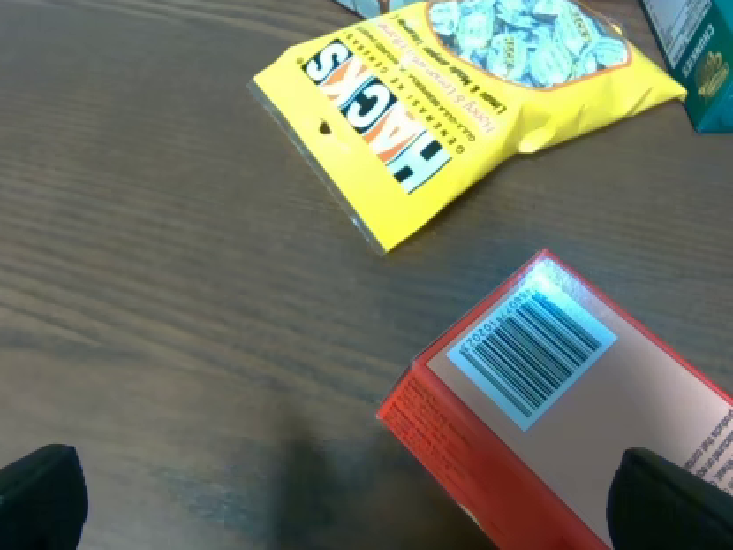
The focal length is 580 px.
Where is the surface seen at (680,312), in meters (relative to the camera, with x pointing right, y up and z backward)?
(0.116, -0.014, -0.216)

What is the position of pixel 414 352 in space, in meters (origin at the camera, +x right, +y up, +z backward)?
(0.017, -0.028, -0.206)

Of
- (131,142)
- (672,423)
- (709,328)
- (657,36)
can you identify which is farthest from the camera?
(657,36)

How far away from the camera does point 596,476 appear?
145 millimetres

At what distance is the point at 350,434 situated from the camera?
19.0 cm

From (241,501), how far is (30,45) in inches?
10.23

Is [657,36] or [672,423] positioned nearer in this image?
[672,423]

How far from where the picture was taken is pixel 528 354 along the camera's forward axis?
0.527 ft

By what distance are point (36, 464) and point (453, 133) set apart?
19.0 centimetres

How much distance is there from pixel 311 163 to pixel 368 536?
0.149 metres

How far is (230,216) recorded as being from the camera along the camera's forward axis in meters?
0.235

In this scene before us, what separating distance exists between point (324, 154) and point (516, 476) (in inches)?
5.50

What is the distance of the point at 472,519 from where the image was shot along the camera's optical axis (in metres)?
0.177

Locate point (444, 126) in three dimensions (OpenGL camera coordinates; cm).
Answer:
(3.1, 6.0, -23.2)

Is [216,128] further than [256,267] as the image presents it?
Yes

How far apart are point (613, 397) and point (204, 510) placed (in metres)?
0.125

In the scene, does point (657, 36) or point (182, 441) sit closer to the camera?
point (182, 441)

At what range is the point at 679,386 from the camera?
157 mm

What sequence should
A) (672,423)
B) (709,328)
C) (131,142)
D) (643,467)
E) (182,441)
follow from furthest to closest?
(131,142) > (709,328) > (182,441) > (672,423) > (643,467)

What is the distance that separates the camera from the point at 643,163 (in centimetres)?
25.3

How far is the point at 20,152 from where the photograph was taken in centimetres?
25.1

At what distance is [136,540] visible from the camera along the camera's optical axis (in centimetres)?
17.1

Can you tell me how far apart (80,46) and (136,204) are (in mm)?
114
